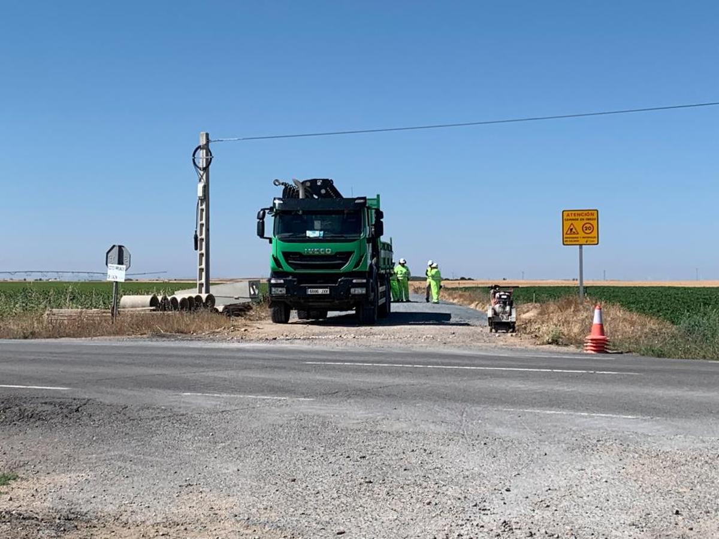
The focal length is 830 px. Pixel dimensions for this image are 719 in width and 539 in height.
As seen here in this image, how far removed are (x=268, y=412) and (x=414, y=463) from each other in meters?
2.65

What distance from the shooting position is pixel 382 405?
927 cm

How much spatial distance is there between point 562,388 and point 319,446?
4.37 metres

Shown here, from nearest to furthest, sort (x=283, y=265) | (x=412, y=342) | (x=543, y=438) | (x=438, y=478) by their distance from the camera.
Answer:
1. (x=438, y=478)
2. (x=543, y=438)
3. (x=412, y=342)
4. (x=283, y=265)

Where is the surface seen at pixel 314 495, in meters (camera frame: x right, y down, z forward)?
(-0.31, 1.58, 5.79)

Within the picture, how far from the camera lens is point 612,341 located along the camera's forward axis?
18.0m

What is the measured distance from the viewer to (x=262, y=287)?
5066cm

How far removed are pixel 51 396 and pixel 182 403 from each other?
1740mm

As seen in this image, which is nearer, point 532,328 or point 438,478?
point 438,478

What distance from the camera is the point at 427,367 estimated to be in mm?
12945

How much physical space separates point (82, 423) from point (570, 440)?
4.81 m

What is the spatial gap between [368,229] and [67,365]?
1077 cm

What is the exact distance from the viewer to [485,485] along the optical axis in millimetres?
5988

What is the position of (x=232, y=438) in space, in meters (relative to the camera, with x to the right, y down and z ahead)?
(-1.16, 1.55, 7.62)

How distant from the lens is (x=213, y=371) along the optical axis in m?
12.4

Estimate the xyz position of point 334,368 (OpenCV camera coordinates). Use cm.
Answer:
(-38, 152, 1270)

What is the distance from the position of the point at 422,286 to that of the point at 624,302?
42.9 meters

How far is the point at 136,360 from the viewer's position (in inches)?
547

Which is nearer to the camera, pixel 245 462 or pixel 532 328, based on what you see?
pixel 245 462

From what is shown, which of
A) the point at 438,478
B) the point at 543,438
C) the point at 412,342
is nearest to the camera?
the point at 438,478

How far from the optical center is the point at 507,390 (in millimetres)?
10344

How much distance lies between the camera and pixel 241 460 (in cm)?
682

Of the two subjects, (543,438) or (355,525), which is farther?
(543,438)
